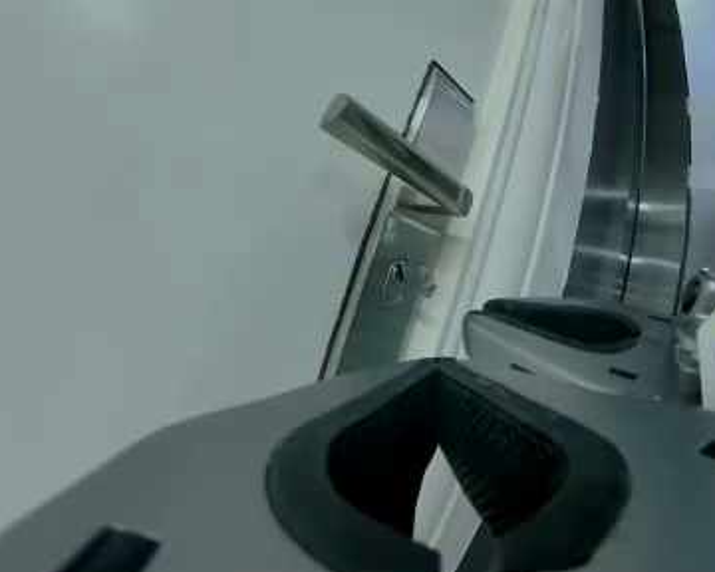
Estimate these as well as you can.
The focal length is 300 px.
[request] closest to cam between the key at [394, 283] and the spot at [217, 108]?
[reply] spot at [217, 108]
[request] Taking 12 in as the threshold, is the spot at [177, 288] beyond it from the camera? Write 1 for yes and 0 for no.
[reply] 0
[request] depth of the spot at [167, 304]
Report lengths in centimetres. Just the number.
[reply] 18.1
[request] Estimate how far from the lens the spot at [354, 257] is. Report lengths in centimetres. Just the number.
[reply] 23.9
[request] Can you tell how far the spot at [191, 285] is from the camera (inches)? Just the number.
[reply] 7.3
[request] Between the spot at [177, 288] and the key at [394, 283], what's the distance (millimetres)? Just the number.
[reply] 160
